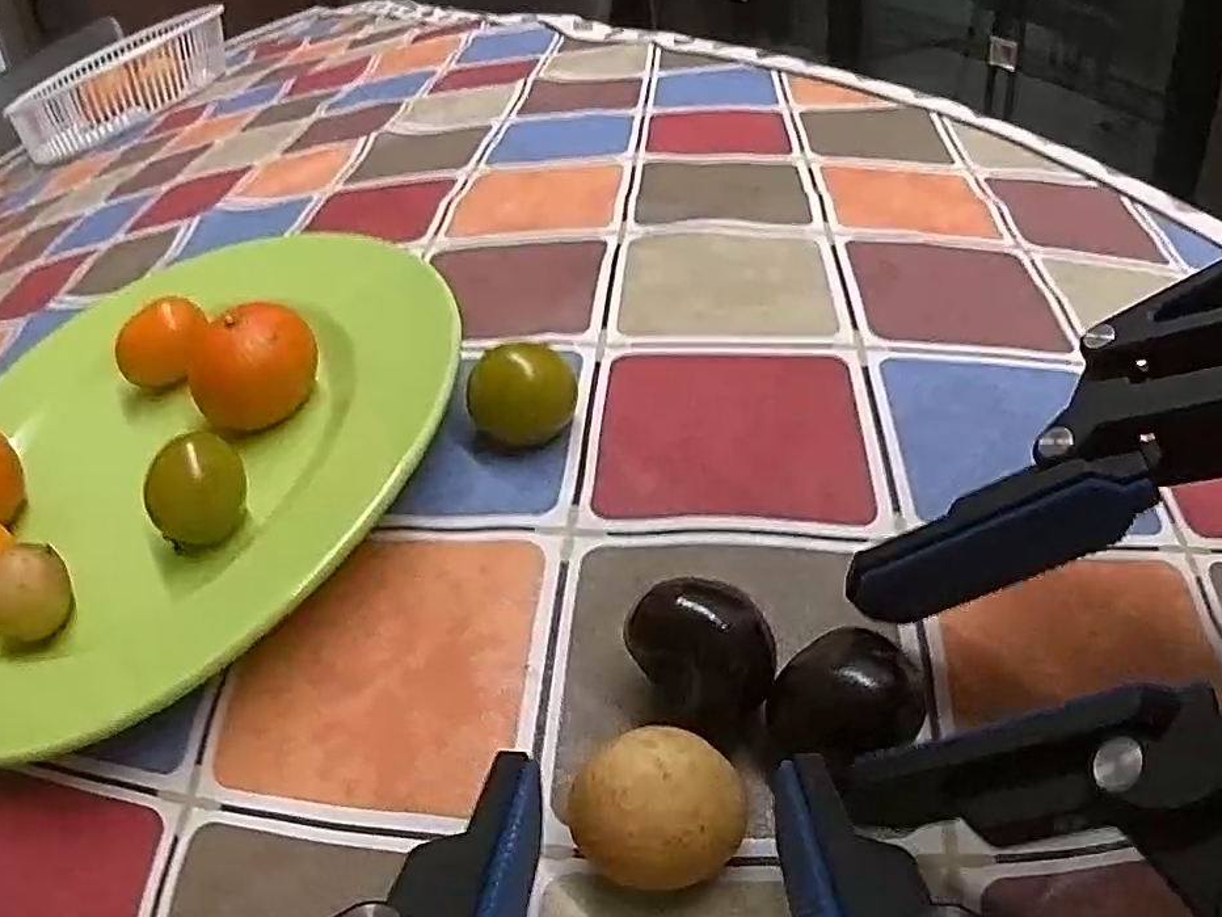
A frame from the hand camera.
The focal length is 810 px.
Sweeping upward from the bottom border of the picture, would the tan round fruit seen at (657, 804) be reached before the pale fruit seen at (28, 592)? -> Yes.
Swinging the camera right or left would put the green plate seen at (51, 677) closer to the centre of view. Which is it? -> Left.
